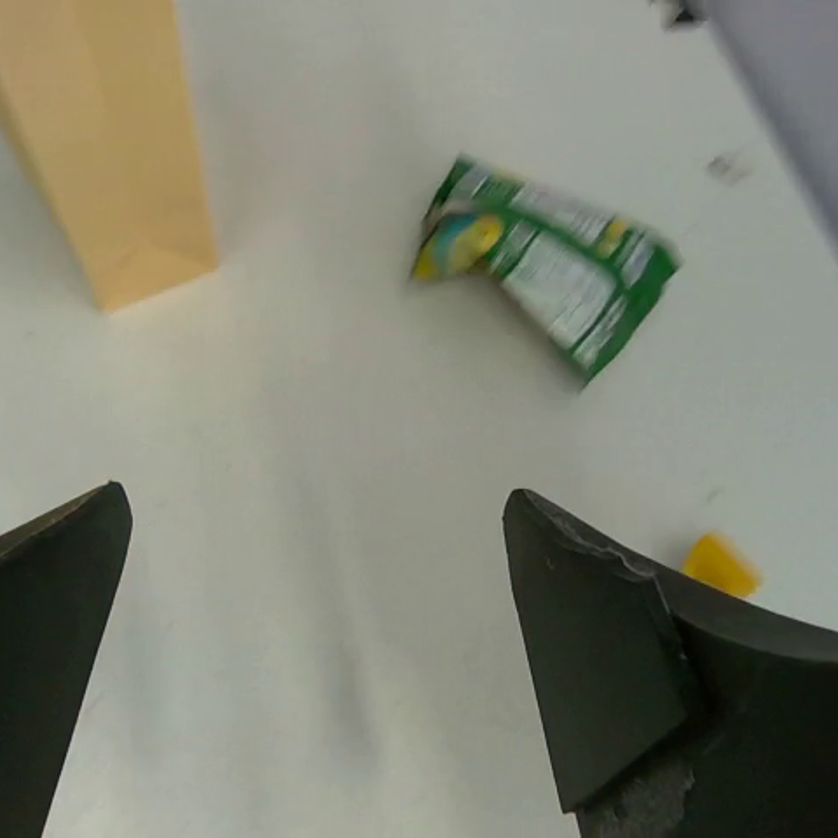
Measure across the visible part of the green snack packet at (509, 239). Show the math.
True size ≈ 15.8 cm
Edges: (437, 195), (641, 320)
Size in the image = √((641 - 437)² + (320 - 195)²) = 239 px
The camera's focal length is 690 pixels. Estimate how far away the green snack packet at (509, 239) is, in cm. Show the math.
Depth = focal length × true size / size in the image = 690 × 15.8 / 239 = 45.6 cm
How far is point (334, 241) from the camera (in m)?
0.47
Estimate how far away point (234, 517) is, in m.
0.39
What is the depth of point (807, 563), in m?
0.40
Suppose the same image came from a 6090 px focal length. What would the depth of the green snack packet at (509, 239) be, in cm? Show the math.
Depth = focal length × true size / size in the image = 6090 × 15.8 / 239 = 402.6 cm
